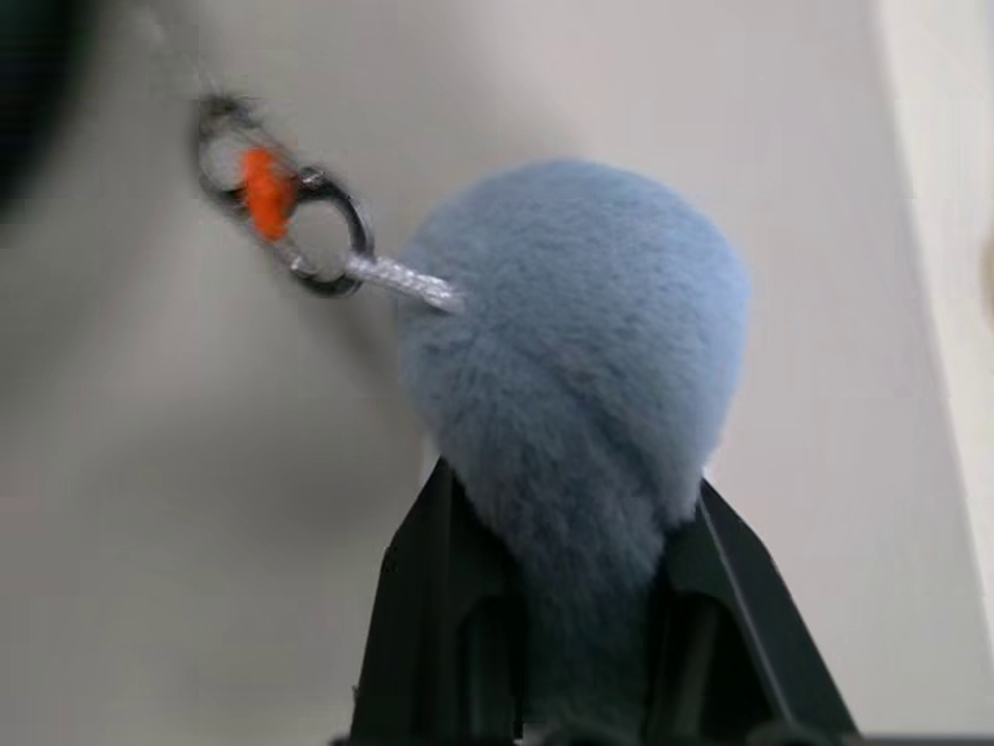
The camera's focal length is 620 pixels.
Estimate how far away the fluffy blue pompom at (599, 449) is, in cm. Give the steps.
Physical size ≈ 3.2 cm
Edges: (417, 411), (703, 471)
Apparent size = √((703 − 417)² + (471 − 411)²) = 292 px
Depth = focal length × physical size / apparent size = 620 × 3.2 / 292 = 6.8 cm
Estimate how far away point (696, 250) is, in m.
0.074
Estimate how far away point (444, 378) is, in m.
0.069
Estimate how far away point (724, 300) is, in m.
0.073
